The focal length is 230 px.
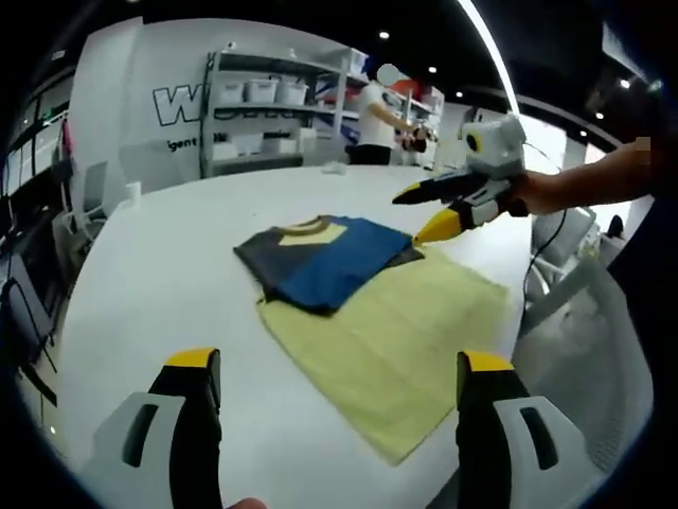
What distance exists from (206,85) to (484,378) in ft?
9.43

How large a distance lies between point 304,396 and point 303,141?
7.662 feet

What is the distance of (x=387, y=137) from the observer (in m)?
1.58

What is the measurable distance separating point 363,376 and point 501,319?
24.4 centimetres

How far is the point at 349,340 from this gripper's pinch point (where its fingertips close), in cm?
12.4

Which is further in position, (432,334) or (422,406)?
(432,334)

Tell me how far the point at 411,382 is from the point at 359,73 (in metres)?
3.40

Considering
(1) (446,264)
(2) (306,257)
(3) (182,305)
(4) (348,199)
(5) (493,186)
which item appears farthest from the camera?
(4) (348,199)

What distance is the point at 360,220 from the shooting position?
0.55 m

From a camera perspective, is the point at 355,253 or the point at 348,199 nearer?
the point at 355,253

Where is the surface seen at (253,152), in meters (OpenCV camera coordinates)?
(-0.980, -1.115, 2.153)

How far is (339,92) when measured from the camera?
2.17 metres

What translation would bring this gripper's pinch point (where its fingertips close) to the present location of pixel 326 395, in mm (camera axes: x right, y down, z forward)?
(-13, 79, 55)

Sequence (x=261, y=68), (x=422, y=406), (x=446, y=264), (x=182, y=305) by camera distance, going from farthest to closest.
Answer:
(x=261, y=68)
(x=446, y=264)
(x=182, y=305)
(x=422, y=406)

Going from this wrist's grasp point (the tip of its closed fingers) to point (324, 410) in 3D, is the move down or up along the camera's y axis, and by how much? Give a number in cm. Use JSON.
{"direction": "down", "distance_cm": 8.8}

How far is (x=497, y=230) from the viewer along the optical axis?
664 mm

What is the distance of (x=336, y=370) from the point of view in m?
0.20

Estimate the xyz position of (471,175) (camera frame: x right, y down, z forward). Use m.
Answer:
(0.172, -0.105, 0.252)

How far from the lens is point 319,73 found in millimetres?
2212

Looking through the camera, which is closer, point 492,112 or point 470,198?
point 470,198

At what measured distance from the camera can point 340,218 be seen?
0.54 m

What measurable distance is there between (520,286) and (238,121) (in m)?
2.89

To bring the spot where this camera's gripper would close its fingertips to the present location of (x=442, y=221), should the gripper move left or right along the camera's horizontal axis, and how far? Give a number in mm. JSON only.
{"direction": "right", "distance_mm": 101}

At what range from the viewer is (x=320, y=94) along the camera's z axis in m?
2.64

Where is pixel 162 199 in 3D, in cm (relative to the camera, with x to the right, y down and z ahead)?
(-65.7, -19.7, 60.7)

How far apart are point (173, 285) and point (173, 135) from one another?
2.47 meters

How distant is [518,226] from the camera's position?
2.580 feet
